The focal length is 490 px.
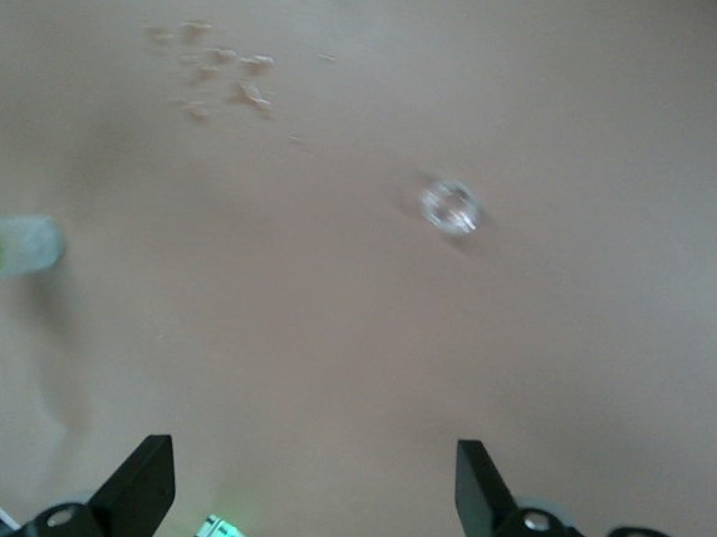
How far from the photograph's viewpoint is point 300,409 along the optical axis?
59.9cm

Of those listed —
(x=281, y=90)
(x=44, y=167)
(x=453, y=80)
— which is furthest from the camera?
(x=44, y=167)

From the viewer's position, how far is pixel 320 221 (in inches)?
21.81

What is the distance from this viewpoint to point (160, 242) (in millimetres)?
608

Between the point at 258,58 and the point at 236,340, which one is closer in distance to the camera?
the point at 258,58

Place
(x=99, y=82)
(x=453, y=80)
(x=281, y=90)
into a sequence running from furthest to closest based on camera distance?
1. (x=99, y=82)
2. (x=281, y=90)
3. (x=453, y=80)

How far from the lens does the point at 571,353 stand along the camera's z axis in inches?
20.16

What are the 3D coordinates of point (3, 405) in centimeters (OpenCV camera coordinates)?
(-53.4, 20.7, 71.3)

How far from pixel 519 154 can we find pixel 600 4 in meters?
0.152

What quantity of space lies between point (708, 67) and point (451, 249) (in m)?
0.284

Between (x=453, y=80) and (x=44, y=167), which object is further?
(x=44, y=167)

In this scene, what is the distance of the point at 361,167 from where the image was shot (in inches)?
21.00

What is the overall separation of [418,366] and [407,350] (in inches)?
0.89

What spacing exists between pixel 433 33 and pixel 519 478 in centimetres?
49.1

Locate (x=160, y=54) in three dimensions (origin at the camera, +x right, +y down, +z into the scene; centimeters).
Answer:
(-23.4, -25.2, 56.7)

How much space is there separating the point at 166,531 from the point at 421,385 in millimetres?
440

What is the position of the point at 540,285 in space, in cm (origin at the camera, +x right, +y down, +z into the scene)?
(19.0, 1.8, 50.9)

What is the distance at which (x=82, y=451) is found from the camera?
0.692m

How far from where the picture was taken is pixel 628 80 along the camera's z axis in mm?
460

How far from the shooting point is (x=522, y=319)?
518mm

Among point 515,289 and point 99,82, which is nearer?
point 515,289

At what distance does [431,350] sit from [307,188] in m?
0.230

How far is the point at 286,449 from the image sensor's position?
0.613 metres
